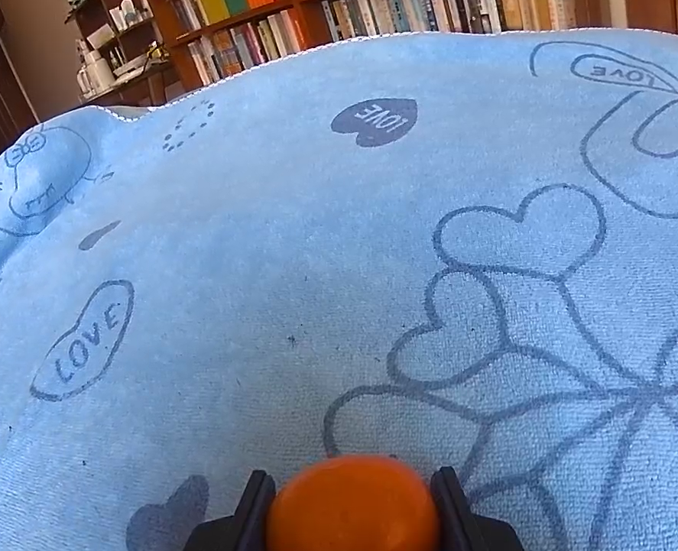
For my depth test, please say which of the spot at pixel (118,87) and the spot at pixel (402,201) is the farther object. spot at pixel (118,87)
Please tell me the depth of the spot at pixel (170,546) as seen from the camera. Measure in centimetres. 12.4
From the camera, how far is the spot at pixel (614,231)? Measure in centimetres. 17.1
Work out how far the spot at pixel (170,546) is from the spot at pixel (614,231). Measure in centimetres. 20.3
